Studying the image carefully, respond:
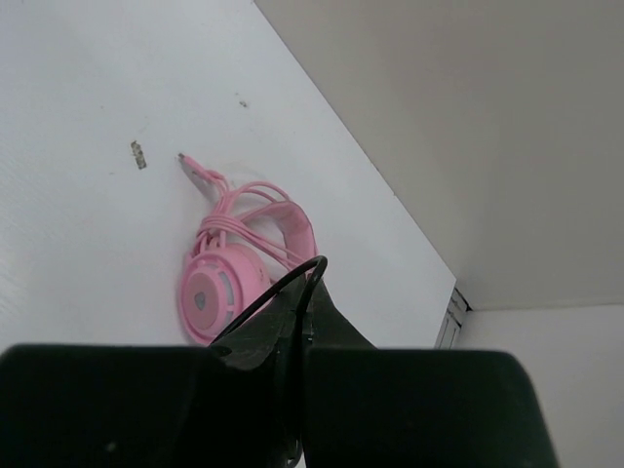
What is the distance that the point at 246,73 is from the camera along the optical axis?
0.532 meters

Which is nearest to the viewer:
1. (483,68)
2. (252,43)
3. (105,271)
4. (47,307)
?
(47,307)

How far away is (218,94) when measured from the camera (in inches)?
19.52

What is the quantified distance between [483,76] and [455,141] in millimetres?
106

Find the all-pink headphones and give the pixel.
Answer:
(230, 279)

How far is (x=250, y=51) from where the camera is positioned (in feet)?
1.785

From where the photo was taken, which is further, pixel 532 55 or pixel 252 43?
pixel 252 43

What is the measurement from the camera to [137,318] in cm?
38.2

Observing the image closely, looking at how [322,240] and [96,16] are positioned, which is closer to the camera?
[96,16]

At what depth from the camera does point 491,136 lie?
53.7 cm

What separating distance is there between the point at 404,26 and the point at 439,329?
20.21 inches

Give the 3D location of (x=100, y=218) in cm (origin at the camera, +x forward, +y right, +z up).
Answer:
(37.7, -21.8, 1.2)

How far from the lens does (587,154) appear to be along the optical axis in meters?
0.488

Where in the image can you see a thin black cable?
(276, 285)

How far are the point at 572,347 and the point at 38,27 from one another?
84.4 cm

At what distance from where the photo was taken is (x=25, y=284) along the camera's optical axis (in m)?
0.329

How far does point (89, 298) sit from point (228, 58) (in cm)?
35.1

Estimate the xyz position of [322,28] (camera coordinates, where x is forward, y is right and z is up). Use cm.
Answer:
(54.6, 0.2, 29.1)

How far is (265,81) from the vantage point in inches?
21.75
